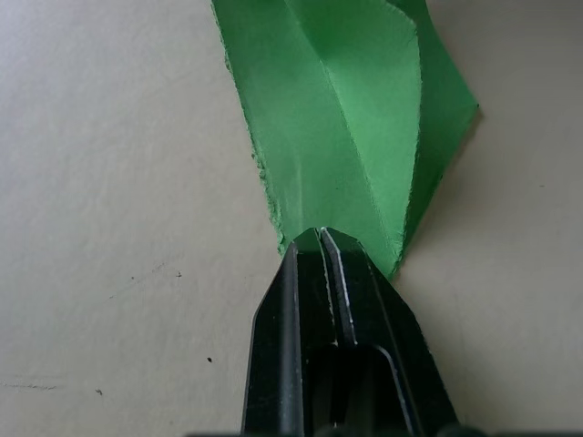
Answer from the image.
- depth check: the point at (458,82) vs the point at (122,408), which is farther
Reply in plain English.
- Comparing the point at (458,82) with the point at (122,408), the object at greater depth is the point at (458,82).
- In this picture, how far from the camera is the point at (100,225)? I need it in millimeters. Reply in plain English.
- Along the camera's viewing axis, the point at (100,225) is 113 mm out.
- Can you see whether the point at (312,314) or the point at (244,198) is farther from the camera? Reply in plain English.
- As for the point at (312,314) and the point at (244,198), the farther away is the point at (244,198).
- camera to the point at (481,150) distance pls
I need it in millimeters. Reply in plain English.
- The estimated depth of the point at (481,150) from the camera is 109 mm.
